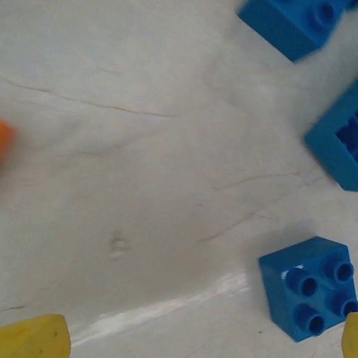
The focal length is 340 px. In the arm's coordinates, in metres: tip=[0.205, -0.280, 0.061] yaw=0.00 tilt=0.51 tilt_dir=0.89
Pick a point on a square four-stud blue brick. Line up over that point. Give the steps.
Square four-stud blue brick: at (309, 289)
Going straight down, the gripper lands at: (169, 287)
Offset right in the image ≈ 0.048 m
Offset up in the image ≈ 0.000 m
Image right, in the arm's axes = (cos(yaw), sin(yaw)) = (cos(0.00), sin(0.00)) = (1.000, 0.000)
Image up, in the arm's axes = (-sin(yaw), cos(yaw)) = (0.000, 1.000)
Move = offset right · image right + offset up · image up = 0.048 · (1.000, 0.000) + 0.000 · (0.000, 1.000) = (0.048, 0.000) m
Target = tip + move = (0.205, -0.280) + (0.048, 0.000) = (0.253, -0.280) m
Distance to move = √(0.048² + 0.000²) = 0.048 m
Lined up already (within 0.02 m)? 0.048 ≥ 0.02, so no
